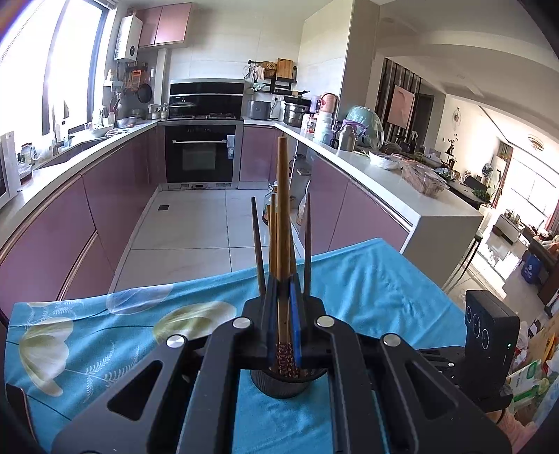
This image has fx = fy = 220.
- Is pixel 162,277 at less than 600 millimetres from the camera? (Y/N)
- N
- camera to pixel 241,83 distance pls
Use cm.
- ~215.2 centimetres
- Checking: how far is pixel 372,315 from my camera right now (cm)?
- ~33.7 centimetres
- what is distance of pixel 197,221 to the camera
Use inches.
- ~70.8 inches
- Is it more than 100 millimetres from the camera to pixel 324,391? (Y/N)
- Y
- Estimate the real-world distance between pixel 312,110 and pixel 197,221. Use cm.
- ~143.5 centimetres
